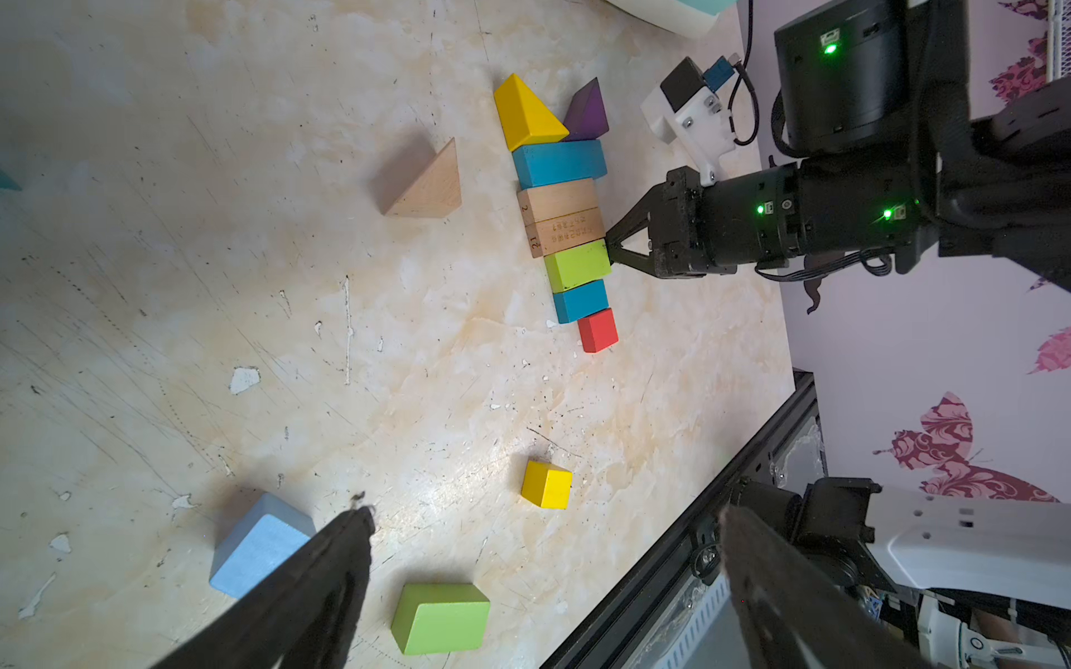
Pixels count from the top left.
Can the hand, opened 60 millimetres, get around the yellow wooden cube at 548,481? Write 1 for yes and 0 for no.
1

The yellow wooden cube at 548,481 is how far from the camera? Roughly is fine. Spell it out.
two hundred sixty-eight millimetres

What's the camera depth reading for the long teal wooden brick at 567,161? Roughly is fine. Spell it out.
three hundred five millimetres

